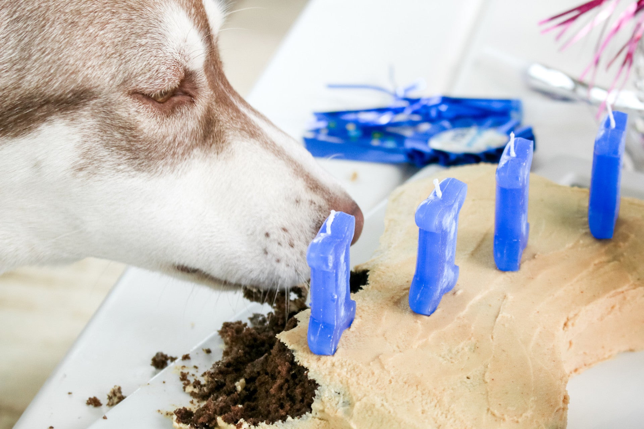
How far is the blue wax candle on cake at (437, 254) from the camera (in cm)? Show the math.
Edges: (444, 179), (430, 314)
Physical size ≈ 5.2 cm
Size in pixels = √((444 − 430)² + (314 − 179)²) = 136 px
Focal length ≈ 1600 px
Depth = focal length × physical size / size in pixels = 1600 × 5.2 / 136 = 61.2 cm
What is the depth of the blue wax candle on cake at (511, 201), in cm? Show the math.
Edges: (512, 132), (505, 271)
Physical size ≈ 5.5 cm
Size in pixels = √((512 − 505)² + (271 − 132)²) = 139 px
Depth = focal length × physical size / size in pixels = 1600 × 5.5 / 139 = 63.3 cm
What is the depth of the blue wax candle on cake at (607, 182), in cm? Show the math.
Edges: (613, 111), (601, 238)
Physical size ≈ 5.3 cm
Size in pixels = √((613 − 601)² + (238 − 111)²) = 128 px
Depth = focal length × physical size / size in pixels = 1600 × 5.3 / 128 = 66.2 cm
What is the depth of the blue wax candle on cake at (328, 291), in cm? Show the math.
Edges: (331, 211), (333, 354)
Physical size ≈ 5.4 cm
Size in pixels = √((333 − 331)² + (354 − 211)²) = 143 px
Depth = focal length × physical size / size in pixels = 1600 × 5.4 / 143 = 60.4 cm
